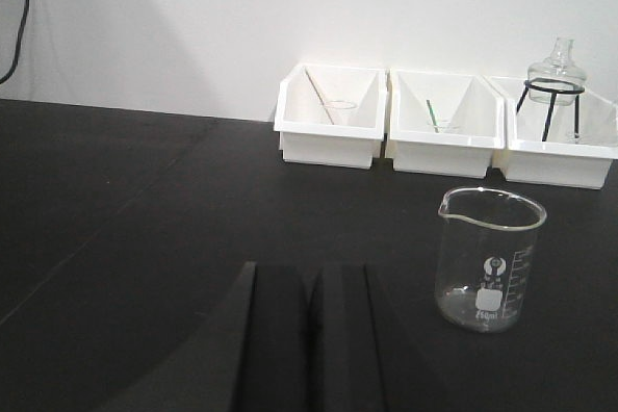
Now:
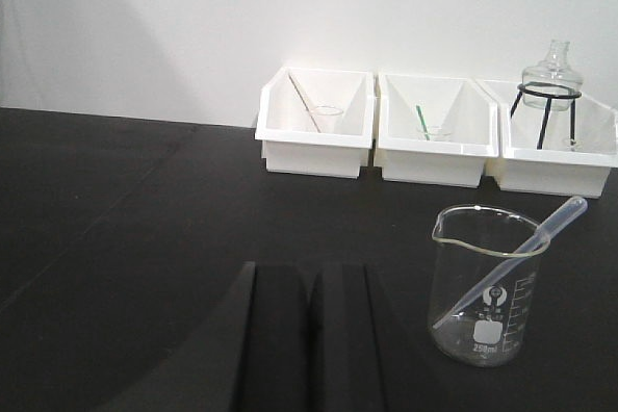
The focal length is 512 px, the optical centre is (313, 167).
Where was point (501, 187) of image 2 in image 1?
[507, 178]
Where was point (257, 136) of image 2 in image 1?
[275, 128]
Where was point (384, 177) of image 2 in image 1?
[395, 168]
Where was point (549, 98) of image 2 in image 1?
[554, 93]
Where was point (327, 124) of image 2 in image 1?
[341, 117]
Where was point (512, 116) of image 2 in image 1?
[518, 110]
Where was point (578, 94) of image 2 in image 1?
[582, 89]
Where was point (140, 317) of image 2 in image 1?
[174, 286]
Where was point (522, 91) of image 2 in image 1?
[528, 86]
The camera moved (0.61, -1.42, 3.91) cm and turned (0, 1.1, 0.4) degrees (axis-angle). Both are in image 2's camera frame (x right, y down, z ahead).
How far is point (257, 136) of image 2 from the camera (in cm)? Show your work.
Same point in image 1: (275, 128)
Lens distortion: small
Corrected for the turn = (275, 128) rotated by (0, -1.1, -0.4) degrees = (265, 128)
Shift in x = 265 - 257 = 8 px, too small to triangulate
Depth ~ 66.7 cm
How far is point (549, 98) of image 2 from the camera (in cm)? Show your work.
Same point in image 1: (554, 93)
Lens distortion: small
Corrected for the turn = (554, 93) rotated by (0, -1.1, -0.4) degrees = (542, 92)
Shift in x = 542 - 549 = -7 px, too small to triangulate
Depth ~ 67.8 cm
